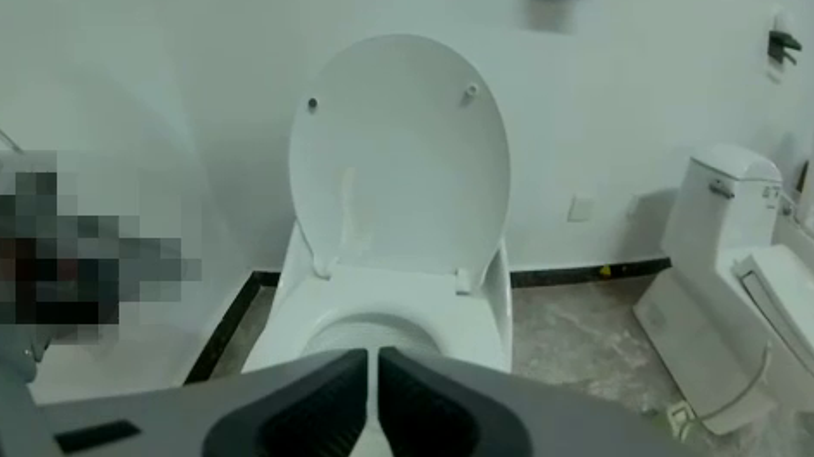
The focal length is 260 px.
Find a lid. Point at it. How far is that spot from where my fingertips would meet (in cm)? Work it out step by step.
Where the fingertips would meet: at (354, 341), depth ≈ 10.7 cm
Lid: at (399, 140), depth ≈ 39.4 cm
Forward = object depth − fingertip depth = 39.4 − 10.7 = 28.7 cm
Right of the fingertips ≈ 5.1 cm
Down from the fingertips ≈ -17.4 cm
Total distance = √(forward² + right² + down²) = √(28.7² + 5.1² + (-17.4)²) = 33.9 cm
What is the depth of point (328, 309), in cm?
42.0
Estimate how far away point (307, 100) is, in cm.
40.5
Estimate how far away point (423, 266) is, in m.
0.45
